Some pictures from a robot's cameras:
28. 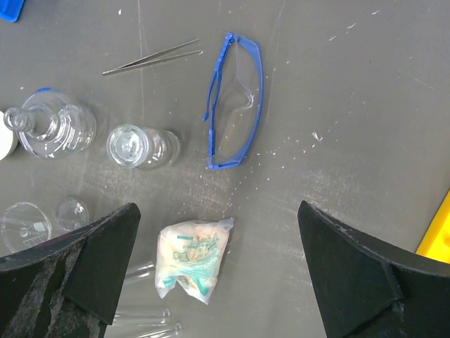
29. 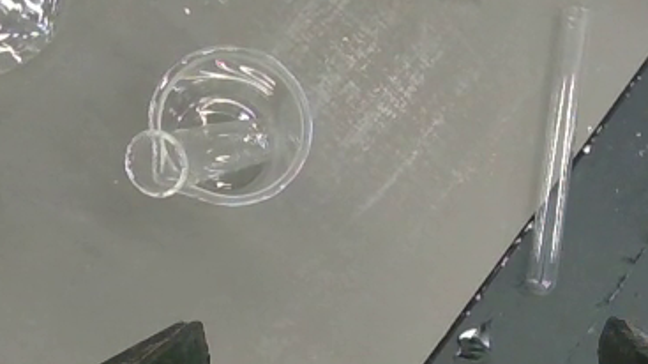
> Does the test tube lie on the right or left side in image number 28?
left
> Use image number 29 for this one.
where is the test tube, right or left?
right
